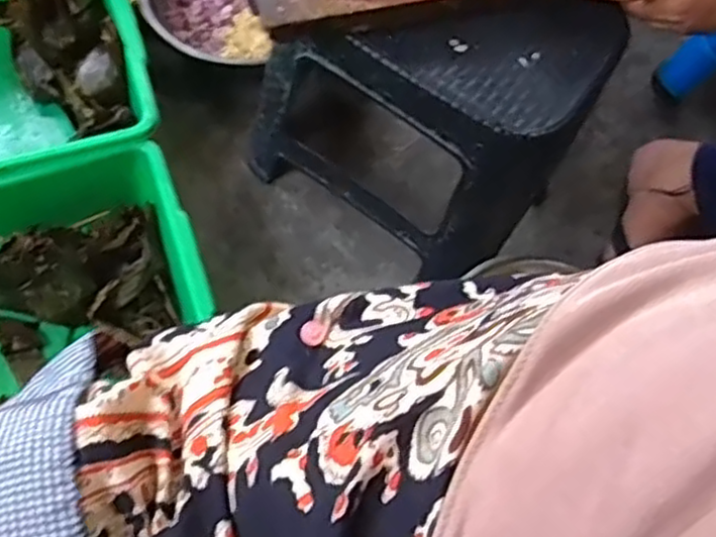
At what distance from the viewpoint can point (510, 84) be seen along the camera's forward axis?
591 mm

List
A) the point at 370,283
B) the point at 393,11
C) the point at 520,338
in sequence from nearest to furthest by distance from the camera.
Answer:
the point at 520,338 → the point at 393,11 → the point at 370,283

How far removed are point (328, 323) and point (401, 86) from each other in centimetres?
37.5

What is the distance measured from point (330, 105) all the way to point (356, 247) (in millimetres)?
187

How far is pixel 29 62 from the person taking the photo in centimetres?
80.0

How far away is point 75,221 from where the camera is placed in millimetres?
784

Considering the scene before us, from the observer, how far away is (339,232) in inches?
32.77

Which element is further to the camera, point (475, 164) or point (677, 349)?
point (475, 164)

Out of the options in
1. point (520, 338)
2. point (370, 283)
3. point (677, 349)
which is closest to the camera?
point (677, 349)

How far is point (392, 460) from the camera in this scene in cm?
19.8

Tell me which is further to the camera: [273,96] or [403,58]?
[273,96]

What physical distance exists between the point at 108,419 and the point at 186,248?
0.447m

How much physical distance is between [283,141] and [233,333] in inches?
19.76

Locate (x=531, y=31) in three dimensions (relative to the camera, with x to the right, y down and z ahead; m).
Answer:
(0.145, -0.199, 0.603)

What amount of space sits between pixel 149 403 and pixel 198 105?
2.128 feet

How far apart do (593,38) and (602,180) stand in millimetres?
317

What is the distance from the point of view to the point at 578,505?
0.503 feet

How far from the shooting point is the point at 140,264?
2.402ft

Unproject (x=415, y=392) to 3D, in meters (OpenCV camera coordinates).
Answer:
(0.015, 0.032, 0.195)

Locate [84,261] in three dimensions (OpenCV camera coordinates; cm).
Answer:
(-29.8, -0.7, 76.4)

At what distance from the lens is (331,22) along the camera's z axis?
22.08 inches

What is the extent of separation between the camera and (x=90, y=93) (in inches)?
30.51

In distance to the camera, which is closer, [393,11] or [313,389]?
[313,389]
